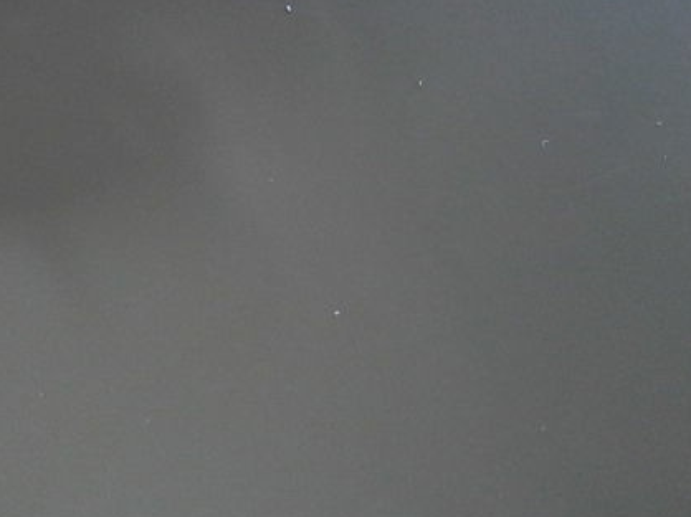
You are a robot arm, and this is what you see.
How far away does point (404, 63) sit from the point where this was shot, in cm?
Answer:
Around 33.6 cm.
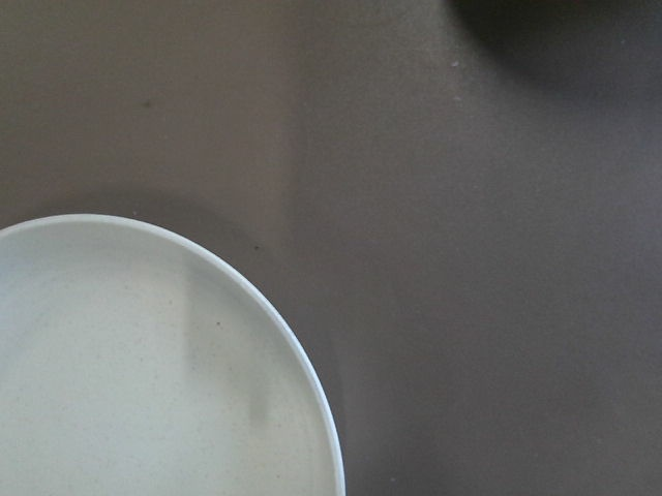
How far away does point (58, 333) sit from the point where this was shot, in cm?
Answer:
Around 21.0 cm.
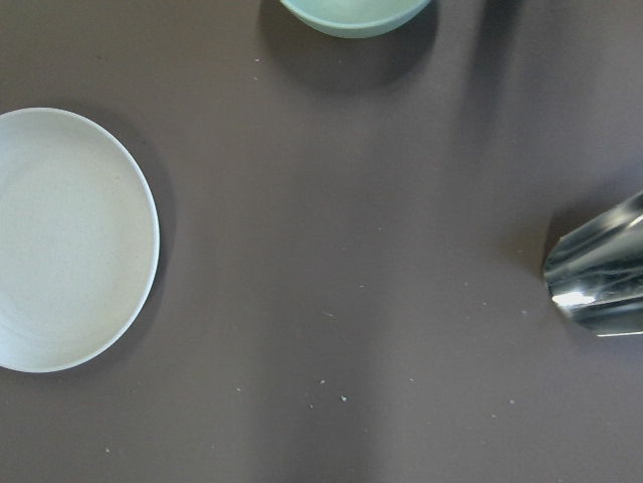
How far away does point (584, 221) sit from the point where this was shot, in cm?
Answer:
Around 32.1 cm.
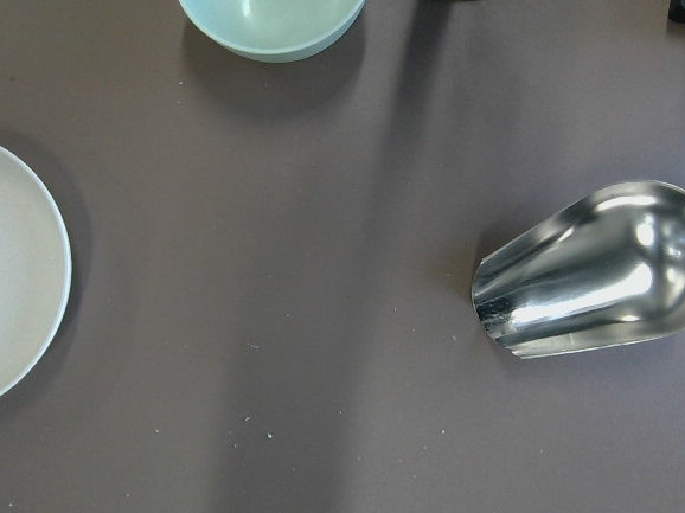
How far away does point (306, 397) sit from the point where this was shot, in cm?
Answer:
Around 37.8 cm.
